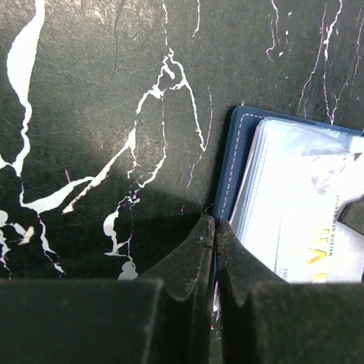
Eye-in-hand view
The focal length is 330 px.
Looking down from my wrist, is the printed card at column 328, row 228 off to my left? True or false?
=> false
How far in front of the end effector tip, along its axis, is the printed card at column 328, row 228? Measure in inches. Just the number.
=> 0.7
